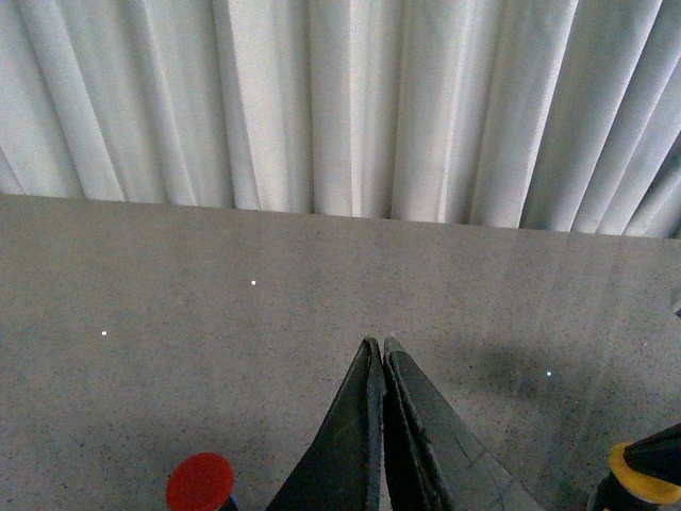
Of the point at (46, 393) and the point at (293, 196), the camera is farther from the point at (293, 196).
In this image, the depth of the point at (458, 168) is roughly 65.9 cm.
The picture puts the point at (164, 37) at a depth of 57.3 cm.
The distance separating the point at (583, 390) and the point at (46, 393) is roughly 50.3 cm.
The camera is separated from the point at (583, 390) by 39.8 cm.
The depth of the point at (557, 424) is 36.5 cm.
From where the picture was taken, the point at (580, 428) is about 36.1 cm away.
